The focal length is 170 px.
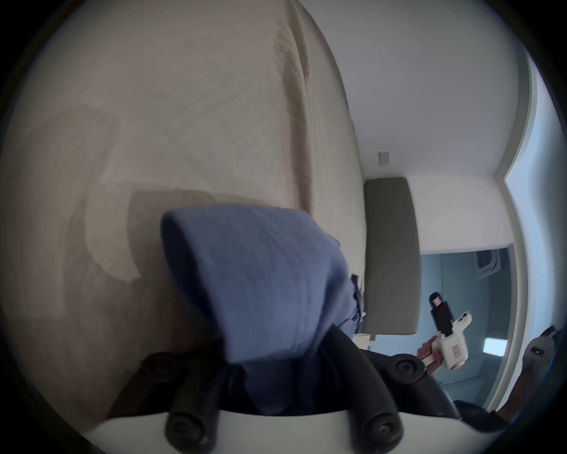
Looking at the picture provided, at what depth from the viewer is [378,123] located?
3.516 ft

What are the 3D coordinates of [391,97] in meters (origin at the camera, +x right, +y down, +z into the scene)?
(0.798, -0.967, 0.818)

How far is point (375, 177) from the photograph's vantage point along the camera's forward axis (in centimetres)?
164.2

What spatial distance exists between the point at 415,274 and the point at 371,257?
41.2 cm

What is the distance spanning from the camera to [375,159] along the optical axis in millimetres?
1425

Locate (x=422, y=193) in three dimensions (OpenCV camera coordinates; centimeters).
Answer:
(137.0, -33.9, 127.5)

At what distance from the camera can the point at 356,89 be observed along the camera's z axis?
0.869 meters

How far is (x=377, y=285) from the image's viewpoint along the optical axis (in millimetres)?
1170

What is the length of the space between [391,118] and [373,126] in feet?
0.589

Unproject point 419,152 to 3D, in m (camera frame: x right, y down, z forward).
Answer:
(1.289, -0.715, 1.152)

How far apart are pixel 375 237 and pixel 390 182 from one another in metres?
0.631

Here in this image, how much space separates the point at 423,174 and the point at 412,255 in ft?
3.140

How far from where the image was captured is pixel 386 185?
1480mm

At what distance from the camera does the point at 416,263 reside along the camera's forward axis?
3.480 feet

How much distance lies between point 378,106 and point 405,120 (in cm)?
27.4

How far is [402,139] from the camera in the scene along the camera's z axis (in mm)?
1116

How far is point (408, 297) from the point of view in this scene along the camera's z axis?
1004 mm
